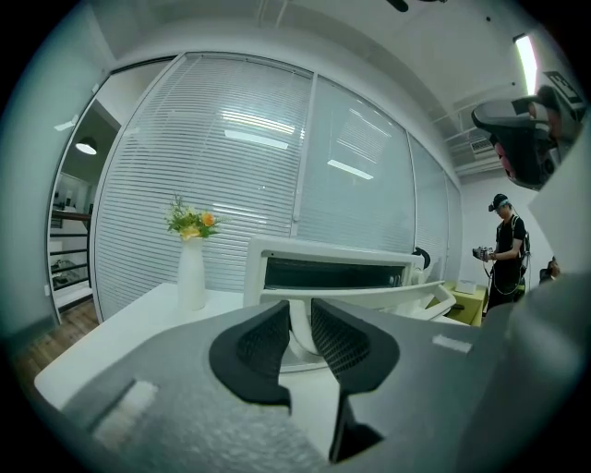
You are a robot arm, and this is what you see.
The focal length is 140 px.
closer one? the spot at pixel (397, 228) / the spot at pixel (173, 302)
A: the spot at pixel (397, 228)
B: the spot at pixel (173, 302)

B

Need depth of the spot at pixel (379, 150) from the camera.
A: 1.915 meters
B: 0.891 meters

B

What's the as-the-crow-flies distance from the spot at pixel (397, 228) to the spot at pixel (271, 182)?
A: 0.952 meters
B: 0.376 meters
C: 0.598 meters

A

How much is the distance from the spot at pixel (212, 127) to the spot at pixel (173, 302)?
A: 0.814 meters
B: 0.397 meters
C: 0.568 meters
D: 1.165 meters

A

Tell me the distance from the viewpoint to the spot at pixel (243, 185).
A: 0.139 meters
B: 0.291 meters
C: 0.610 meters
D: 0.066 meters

C

